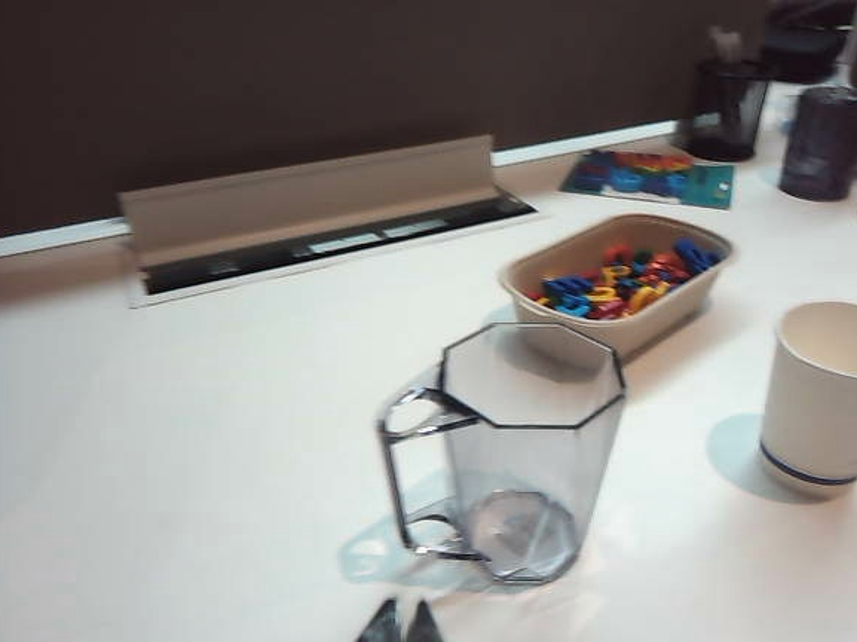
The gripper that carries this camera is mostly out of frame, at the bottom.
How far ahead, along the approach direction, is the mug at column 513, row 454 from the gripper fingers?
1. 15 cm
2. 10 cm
1
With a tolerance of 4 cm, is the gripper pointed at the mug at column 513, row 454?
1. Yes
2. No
2
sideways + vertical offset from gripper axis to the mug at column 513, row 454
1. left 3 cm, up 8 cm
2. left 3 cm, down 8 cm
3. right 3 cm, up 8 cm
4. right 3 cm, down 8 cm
4
